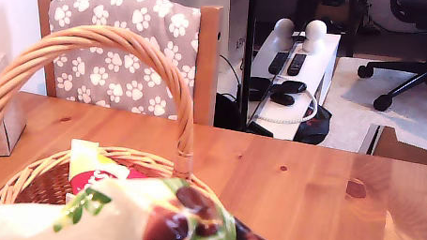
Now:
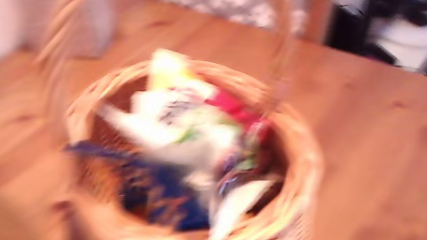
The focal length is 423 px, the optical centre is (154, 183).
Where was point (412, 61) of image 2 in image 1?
[286, 134]
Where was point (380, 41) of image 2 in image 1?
[257, 121]
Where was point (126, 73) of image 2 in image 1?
[45, 164]
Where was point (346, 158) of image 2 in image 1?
[252, 219]
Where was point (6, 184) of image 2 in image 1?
out of view
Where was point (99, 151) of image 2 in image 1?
hidden
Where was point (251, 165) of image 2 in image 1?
hidden
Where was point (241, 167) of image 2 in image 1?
hidden
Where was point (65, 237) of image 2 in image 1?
out of view
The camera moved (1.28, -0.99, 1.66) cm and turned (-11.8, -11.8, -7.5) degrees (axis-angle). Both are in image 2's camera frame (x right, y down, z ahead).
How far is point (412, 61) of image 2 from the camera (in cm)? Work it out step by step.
Same point in image 1: (286, 134)
Lens distortion: small
With the camera's turn undone = (286, 134) rotated by (11.8, 11.8, 7.5) degrees = (411, 60)
Disparity in x = 411 - 412 = -1 px, too small to triangulate
Depth: about 106.0 cm
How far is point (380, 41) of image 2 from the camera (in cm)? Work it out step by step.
Same point in image 1: (257, 121)
Lens distortion: small
With the camera's turn undone = (257, 121) rotated by (11.8, 11.8, 7.5) degrees = (379, 41)
Disparity in x = 379 - 380 = -1 px, too small to triangulate
Depth: about 111.8 cm
